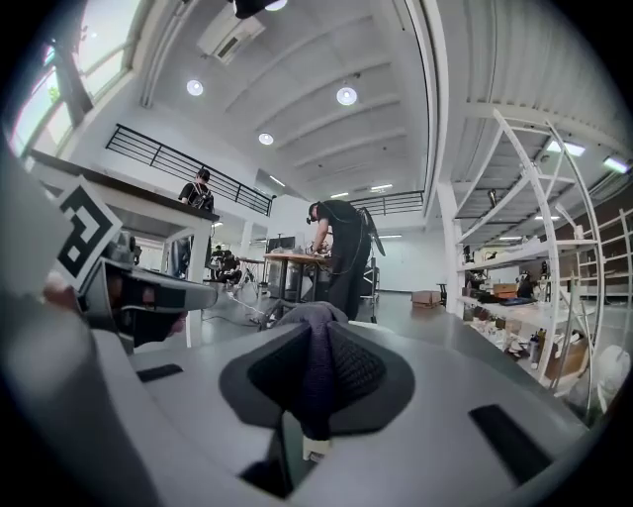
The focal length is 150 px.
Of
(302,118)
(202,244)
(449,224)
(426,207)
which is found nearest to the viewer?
(202,244)

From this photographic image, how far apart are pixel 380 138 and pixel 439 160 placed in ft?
13.728

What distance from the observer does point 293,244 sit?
4.554m

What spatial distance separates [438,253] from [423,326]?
4593mm

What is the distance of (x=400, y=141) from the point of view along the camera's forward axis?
4.765 metres

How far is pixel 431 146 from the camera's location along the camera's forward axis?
1.824 metres

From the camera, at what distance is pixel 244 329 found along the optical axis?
1176 mm

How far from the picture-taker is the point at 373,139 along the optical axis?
16.252ft

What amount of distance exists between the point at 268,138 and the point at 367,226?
5358mm

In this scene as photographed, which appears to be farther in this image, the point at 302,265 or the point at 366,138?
the point at 366,138

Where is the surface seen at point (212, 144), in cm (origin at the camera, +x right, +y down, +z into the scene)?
(-379.9, -373.9, 402.2)

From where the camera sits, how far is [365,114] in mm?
4060

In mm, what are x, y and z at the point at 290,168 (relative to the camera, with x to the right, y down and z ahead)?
(-1439, -4123, 7137)

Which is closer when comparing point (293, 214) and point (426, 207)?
point (426, 207)

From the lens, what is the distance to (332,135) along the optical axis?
5144mm

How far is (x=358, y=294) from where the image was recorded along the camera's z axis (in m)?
1.402

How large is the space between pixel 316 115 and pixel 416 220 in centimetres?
516.6
